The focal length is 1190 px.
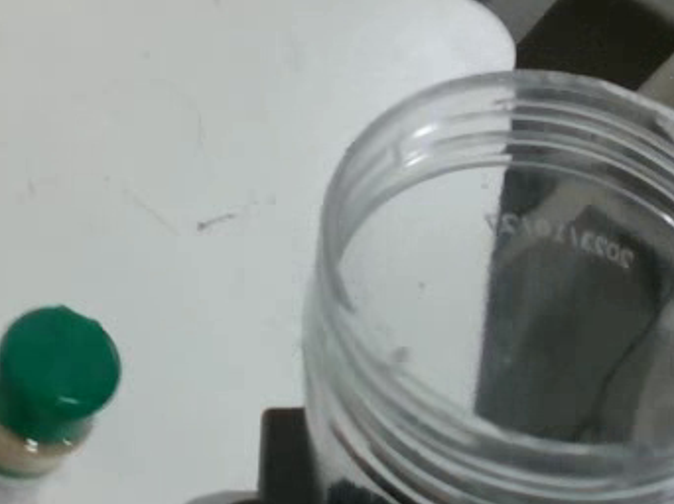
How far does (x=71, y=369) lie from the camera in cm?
33.8

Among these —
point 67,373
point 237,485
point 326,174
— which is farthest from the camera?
point 326,174

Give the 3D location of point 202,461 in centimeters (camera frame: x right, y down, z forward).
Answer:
(-5.3, 8.2, 46.1)

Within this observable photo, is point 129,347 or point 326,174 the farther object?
point 326,174

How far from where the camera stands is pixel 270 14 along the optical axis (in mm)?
633

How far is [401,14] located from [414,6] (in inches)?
0.61

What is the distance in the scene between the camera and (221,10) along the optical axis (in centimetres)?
61.5

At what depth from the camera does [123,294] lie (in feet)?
1.599

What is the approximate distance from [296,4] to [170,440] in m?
0.282

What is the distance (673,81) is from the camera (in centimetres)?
110.2

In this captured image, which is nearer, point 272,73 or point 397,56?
point 272,73

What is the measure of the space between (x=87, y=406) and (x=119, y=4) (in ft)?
0.975

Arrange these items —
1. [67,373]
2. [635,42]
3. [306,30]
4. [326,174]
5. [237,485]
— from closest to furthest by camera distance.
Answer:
[67,373] → [237,485] → [326,174] → [306,30] → [635,42]

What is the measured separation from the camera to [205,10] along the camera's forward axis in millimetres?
609

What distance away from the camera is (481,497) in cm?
14.5

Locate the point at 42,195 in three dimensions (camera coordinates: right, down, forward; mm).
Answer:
(-123, -23, 495)

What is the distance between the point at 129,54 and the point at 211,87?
4.2cm

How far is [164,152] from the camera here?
54.2 centimetres

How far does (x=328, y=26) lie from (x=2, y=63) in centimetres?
19.2

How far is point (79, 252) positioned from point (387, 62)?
0.783 feet

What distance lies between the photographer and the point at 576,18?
1380mm

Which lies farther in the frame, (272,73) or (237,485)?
(272,73)

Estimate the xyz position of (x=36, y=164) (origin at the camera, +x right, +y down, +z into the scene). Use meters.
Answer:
(-0.127, -0.037, 0.503)
